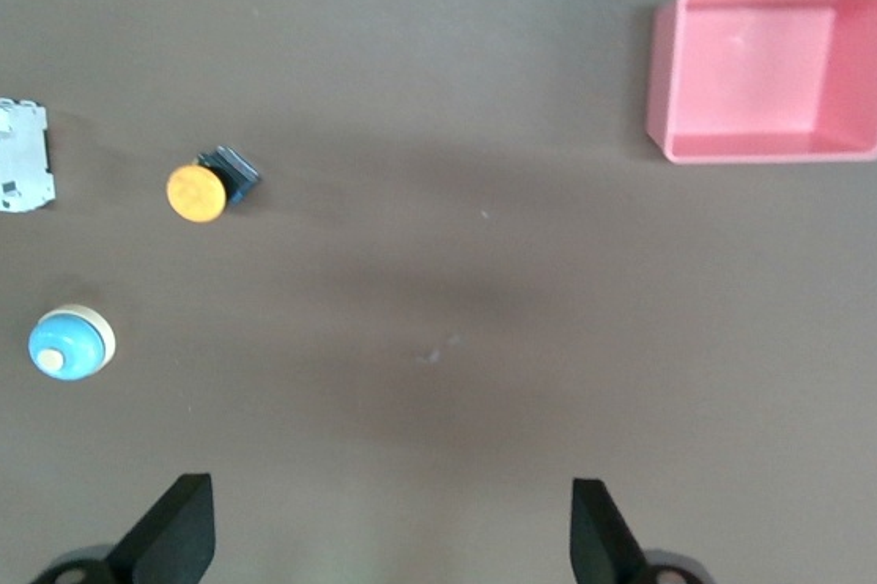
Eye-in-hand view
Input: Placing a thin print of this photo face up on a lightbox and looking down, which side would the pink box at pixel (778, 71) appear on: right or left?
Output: right
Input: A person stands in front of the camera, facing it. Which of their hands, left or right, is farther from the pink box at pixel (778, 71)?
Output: right
